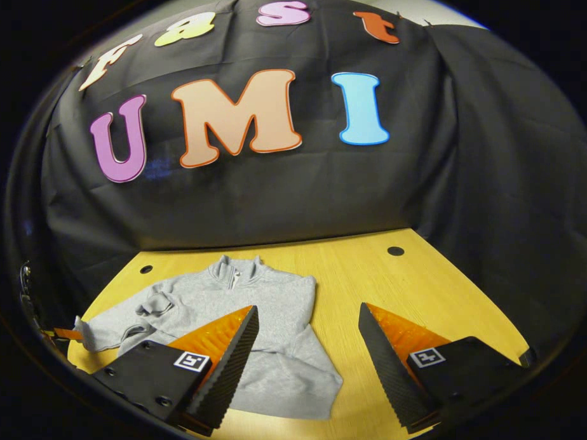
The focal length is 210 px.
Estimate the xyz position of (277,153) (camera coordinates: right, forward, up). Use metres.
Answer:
(-0.049, 0.562, 0.217)

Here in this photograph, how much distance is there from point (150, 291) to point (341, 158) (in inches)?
28.15

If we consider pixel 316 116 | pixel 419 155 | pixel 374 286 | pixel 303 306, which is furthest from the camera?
pixel 419 155

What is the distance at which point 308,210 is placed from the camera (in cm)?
62.9

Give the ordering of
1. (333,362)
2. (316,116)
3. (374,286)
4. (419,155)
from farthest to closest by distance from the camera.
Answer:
(419,155) → (316,116) → (374,286) → (333,362)

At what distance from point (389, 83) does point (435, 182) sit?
1.561 ft

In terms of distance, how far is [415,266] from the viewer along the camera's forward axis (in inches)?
19.08

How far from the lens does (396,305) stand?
0.365 meters

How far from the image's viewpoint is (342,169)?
1.960 ft

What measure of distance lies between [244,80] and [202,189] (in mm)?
399

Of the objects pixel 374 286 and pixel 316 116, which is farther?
pixel 316 116

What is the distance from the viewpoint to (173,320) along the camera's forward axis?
0.311m

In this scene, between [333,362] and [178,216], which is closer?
[333,362]

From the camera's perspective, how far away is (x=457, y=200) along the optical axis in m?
0.690

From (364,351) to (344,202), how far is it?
1.597ft

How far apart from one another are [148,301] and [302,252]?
1.565 ft

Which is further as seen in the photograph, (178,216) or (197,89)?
(178,216)

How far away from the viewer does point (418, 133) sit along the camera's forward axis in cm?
57.4

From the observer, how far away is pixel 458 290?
0.355m

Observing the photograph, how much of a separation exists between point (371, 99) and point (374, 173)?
0.295 m

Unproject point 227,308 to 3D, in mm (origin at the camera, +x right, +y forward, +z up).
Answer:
(-139, 373, -206)

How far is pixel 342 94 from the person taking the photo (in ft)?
1.699

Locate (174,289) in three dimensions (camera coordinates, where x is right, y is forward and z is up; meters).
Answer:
(-0.332, 0.465, -0.212)
